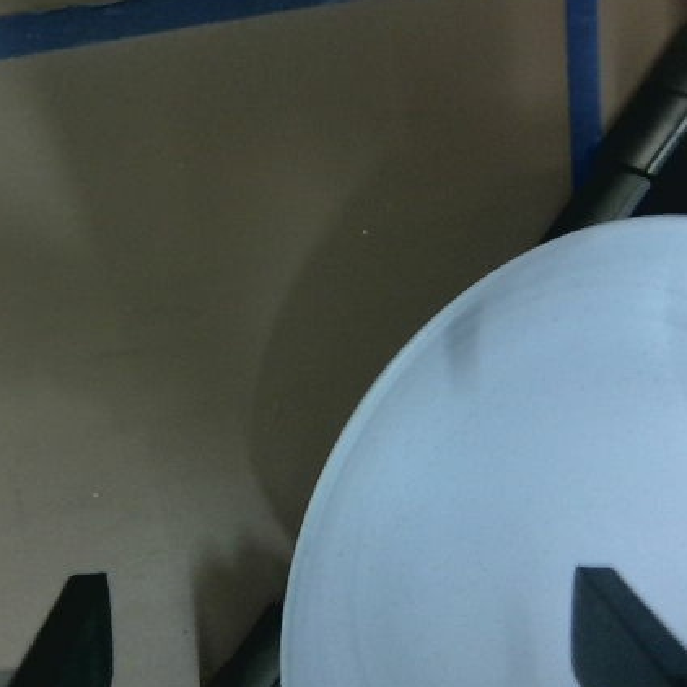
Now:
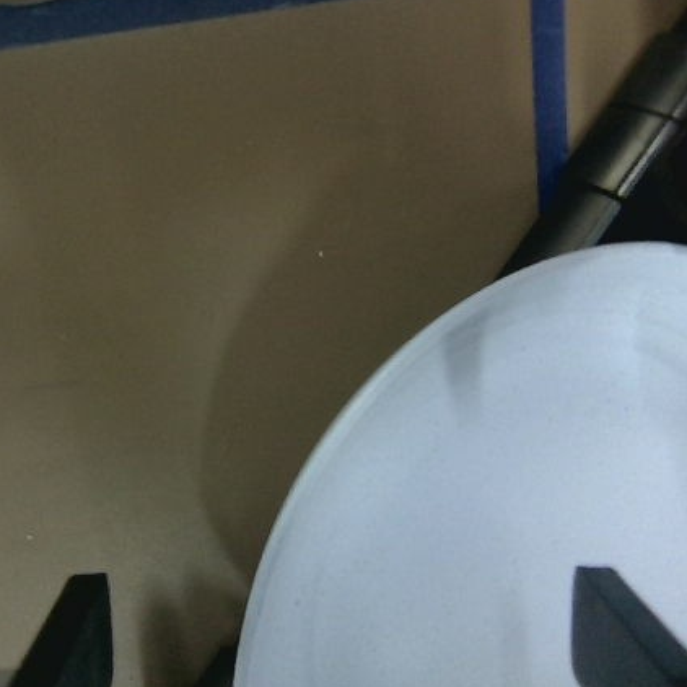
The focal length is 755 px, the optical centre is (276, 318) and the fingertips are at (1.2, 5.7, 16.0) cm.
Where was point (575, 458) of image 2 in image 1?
[608, 425]
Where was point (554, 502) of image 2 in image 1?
[587, 467]
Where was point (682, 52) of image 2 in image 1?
out of view
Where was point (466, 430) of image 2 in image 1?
[494, 402]
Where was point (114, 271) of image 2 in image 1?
[173, 247]
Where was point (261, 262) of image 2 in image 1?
[310, 239]
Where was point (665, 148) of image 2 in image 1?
out of view
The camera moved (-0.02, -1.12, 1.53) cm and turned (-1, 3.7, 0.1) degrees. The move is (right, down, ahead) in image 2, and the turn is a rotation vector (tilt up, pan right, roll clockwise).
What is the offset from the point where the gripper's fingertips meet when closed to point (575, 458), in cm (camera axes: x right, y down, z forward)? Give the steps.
Same point in image 1: (608, 425)
Lens distortion: small
With the camera's turn undone = (608, 425) rotated by (1, -3.7, -0.1) degrees = (551, 409)
Parallax in y = 409 - 458 = -49 px
Pixels from centre = 409 - 318 = 91 px
Depth = (focal length * move down - pixels from centre * move ahead) / parallax = (755 * (-1.12) - 91 * 1.53) / (-49) = (-845.6 - 139.23) / (-49) = -984.83 / (-49) = 20.1 cm
Right of the camera = (x - centre x) * depth / focal length = (575 - 276) * 20.1 / 755 = 8.0 cm
Down from the camera = (y - centre y) * depth / focal length = (458 - 318) * 20.1 / 755 = 3.7 cm
Offset = (right, down, depth) - fingertips = (8.0, 3.7, 20.1) - (1.2, 5.7, 16.0) = (6.8, -2.0, 4.1) cm
Between the fingers? no
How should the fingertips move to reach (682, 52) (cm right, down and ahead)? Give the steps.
Same point in image 1: out of view, so can't triangulate
Estimated depth ~ 19.0 cm
Right of the camera = (x - centre x) * depth / focal length = (682 - 276) * 19.0 / 755 = 10.2 cm
Down from the camera = (y - centre y) * depth / focal length = (52 - 318) * 19.0 / 755 = -6.7 cm
Offset = (right, down, depth) - fingertips = (10.2, -6.7, 19.0) - (1.2, 5.7, 16.0) = (9.0, -12.4, 3.0) cm
Between the fingers? no
